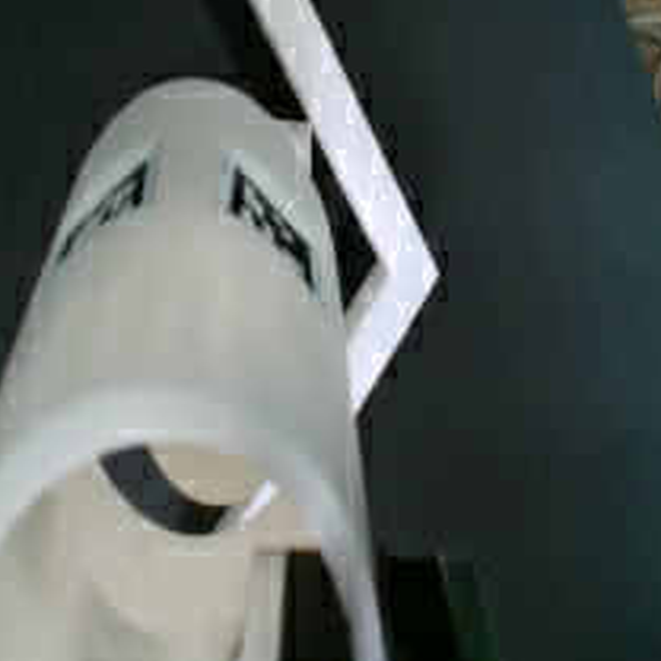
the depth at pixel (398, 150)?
I'd say 11.7 in.

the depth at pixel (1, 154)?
I'd say 10.4 in.

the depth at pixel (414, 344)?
I'd say 12.3 in.

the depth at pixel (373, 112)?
I'd say 11.5 in.

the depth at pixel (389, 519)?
I'd say 12.8 in.

